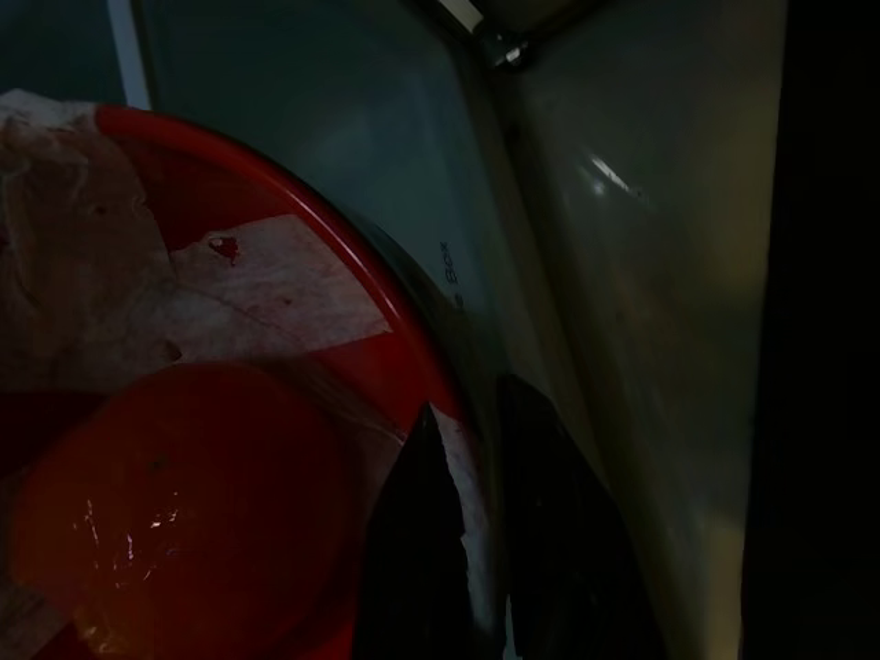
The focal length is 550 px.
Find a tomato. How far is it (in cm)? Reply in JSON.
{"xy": [182, 523], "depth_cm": 9.4}
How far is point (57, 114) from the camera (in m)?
0.086
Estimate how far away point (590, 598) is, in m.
0.063
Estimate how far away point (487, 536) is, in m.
0.070
